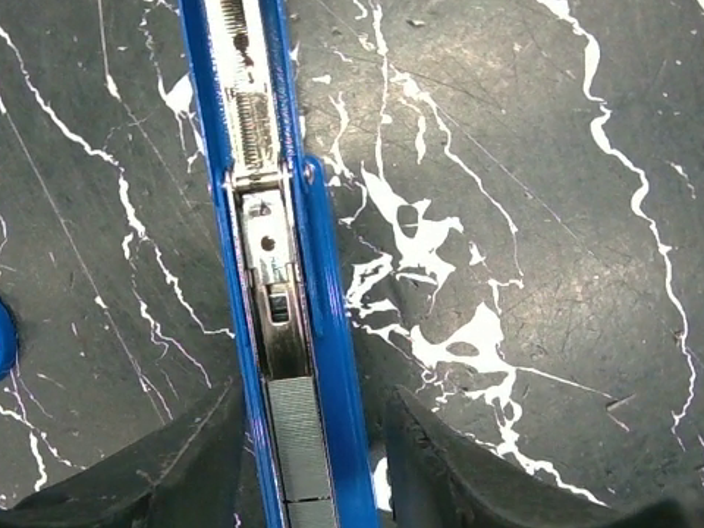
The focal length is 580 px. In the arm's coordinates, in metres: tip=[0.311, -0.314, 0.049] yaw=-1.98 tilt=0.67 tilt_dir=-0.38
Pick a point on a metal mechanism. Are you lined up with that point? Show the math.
Metal mechanism: pixel (260, 176)
Going straight down, the gripper lands at: (312, 393)
Offset right in the picture ≈ -0.013 m
Offset up in the picture ≈ 0.055 m
Picture right, in the arm's axes = (cos(yaw), sin(yaw)) = (cos(-1.98), sin(-1.98)) = (-0.398, -0.917)
Picture up, in the arm's axes = (-sin(yaw), cos(yaw)) = (0.917, -0.398)
Move = offset right × picture right + offset up × picture up = -0.013 × (-0.398, -0.917) + 0.055 × (0.917, -0.398) = (0.056, -0.010) m
Target = tip + move = (0.311, -0.314) + (0.056, -0.010) = (0.367, -0.324) m
Length of the move = √(0.056² + (-0.010)²) = 0.057 m
Lined up (within 0.02 m)? 0.057 ≥ 0.02, so no
